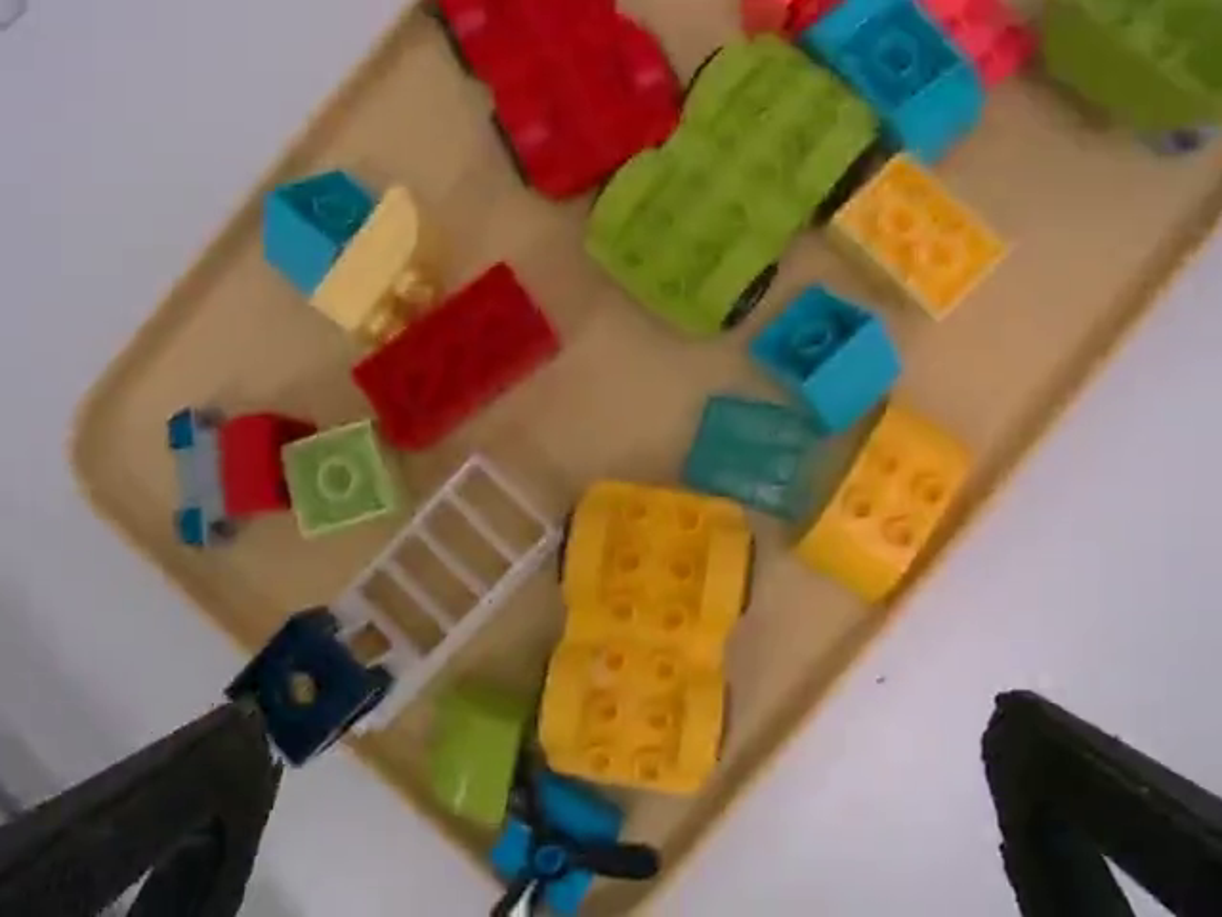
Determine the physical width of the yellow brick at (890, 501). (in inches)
1.3 inches

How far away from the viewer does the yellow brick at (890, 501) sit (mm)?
239 millimeters

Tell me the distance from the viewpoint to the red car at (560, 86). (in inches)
9.9 inches

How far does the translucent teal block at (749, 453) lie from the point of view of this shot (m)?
0.250 meters

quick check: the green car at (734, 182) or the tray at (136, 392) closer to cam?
the green car

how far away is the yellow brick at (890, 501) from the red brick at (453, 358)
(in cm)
15.2 centimeters

